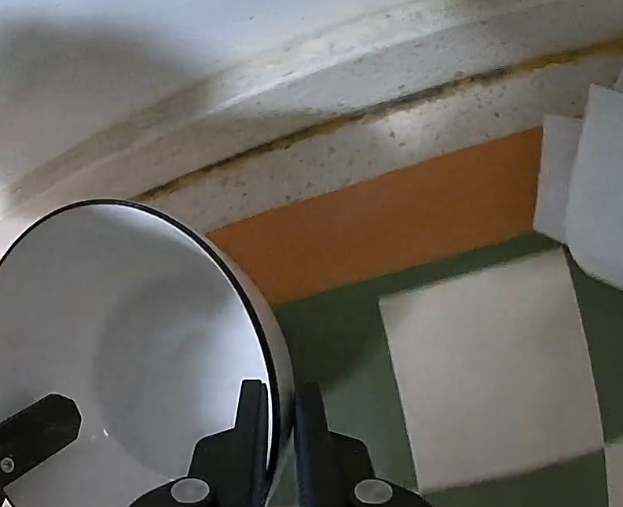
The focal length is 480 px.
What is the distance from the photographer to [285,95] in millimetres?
171

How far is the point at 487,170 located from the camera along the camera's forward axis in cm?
17.4

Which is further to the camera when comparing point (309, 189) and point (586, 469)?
point (309, 189)

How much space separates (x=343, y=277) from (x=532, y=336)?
0.075 m

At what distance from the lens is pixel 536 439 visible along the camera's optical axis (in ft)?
0.512

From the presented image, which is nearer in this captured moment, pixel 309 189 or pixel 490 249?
pixel 490 249

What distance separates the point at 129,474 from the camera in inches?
6.20

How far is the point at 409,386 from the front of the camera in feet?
0.570

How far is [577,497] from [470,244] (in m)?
0.106

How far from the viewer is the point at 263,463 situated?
3.57 inches

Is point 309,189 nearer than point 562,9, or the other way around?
point 562,9

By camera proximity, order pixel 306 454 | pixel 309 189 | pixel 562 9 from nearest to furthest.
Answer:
pixel 306 454 < pixel 562 9 < pixel 309 189

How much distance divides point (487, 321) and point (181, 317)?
107 mm

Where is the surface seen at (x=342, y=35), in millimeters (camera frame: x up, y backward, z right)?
(74, -155, 11)

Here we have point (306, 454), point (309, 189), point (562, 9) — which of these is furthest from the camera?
point (309, 189)

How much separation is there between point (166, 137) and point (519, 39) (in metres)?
0.139

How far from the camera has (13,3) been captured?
0.330ft

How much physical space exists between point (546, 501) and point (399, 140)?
0.151 metres

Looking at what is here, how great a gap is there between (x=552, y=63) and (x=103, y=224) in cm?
17.7

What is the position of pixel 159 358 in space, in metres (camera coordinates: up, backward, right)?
(-0.035, -0.156, -0.051)

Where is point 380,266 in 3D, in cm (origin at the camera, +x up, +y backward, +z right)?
(-0.5, -18.3, 2.6)

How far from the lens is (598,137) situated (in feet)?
0.469

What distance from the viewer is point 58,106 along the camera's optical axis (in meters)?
0.156
